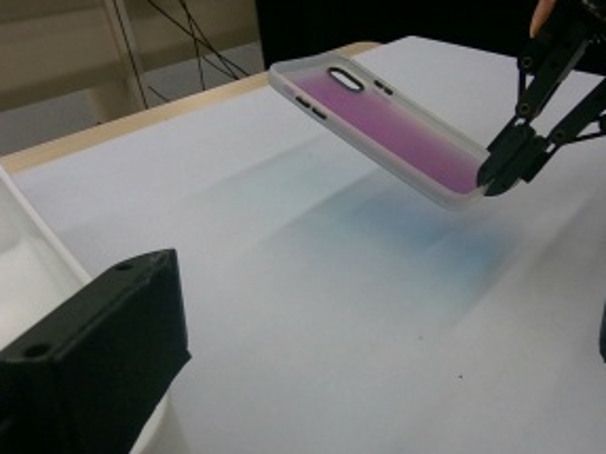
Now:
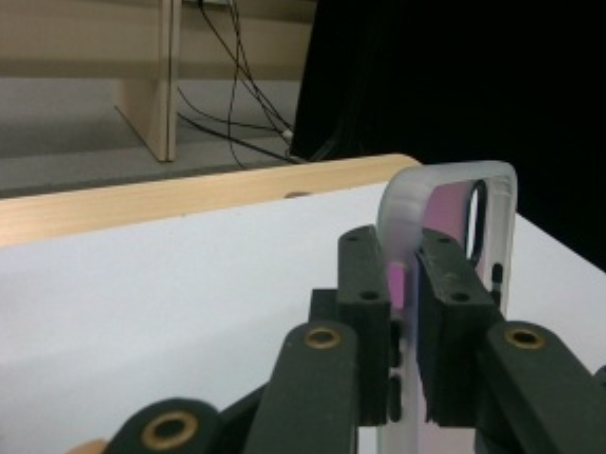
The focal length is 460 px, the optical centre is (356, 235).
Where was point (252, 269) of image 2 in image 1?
[238, 138]
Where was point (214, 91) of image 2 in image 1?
[182, 75]
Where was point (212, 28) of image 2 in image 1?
[159, 10]
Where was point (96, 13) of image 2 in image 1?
[46, 28]
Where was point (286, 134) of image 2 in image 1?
hidden
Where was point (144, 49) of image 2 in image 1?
[103, 51]
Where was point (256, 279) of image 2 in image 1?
[243, 144]
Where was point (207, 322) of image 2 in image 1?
[207, 177]
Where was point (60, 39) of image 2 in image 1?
[22, 63]
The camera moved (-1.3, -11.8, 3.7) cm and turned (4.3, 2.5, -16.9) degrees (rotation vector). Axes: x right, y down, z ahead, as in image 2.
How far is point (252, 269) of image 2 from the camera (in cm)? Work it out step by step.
Same point in image 1: (238, 138)
Lens distortion: small
Corrected for the turn = (238, 138) rotated by (-4.3, -2.5, 16.9) degrees = (247, 140)
Parallax in y = 140 - 269 = -129 px
Pixels from centre = 140 - 235 = -95 px
Depth = (focal length · move down - pixels from centre · move ahead) / parallax = (460 · (-11.8) - (-95) · 3.7) / (-129) = (-5428 - (-351.5)) / (-129) = -5076.5 / (-129) = 39.4 cm
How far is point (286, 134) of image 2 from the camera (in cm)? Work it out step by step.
Same point in image 1: hidden, so can't triangulate
Estimated depth ≈ 212.0 cm
